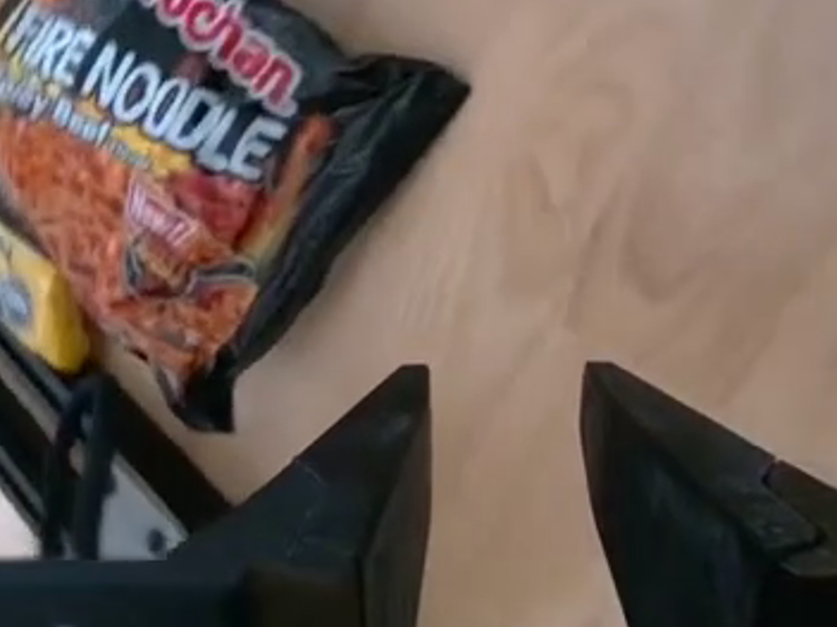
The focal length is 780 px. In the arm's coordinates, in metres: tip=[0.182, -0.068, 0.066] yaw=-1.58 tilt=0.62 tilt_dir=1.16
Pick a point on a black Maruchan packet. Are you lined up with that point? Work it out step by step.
Black Maruchan packet: at (160, 132)
Going straight down, the gripper lands at: (676, 321)
Gap right in the image ≈ -0.131 m
Gap up in the image ≈ 0.045 m
Image right, in the arm's axes = (cos(yaw), sin(yaw)) = (cos(-1.58), sin(-1.58)) = (-0.009, -1.000)
Image up, in the arm's axes = (-sin(yaw), cos(yaw)) = (1.000, -0.009)
Move = gap right × image right + gap up × image up = -0.131 × (-0.009, -1.000) + 0.045 × (1.000, -0.009) = (0.046, 0.131) m
New position = tip + move = (0.182, -0.068) + (0.046, 0.131) = (0.228, 0.063) m
Length of the move = √(0.046² + 0.131²) = 0.139 m
Lined up (within 0.02 m)? 0.139 ≥ 0.02, so no
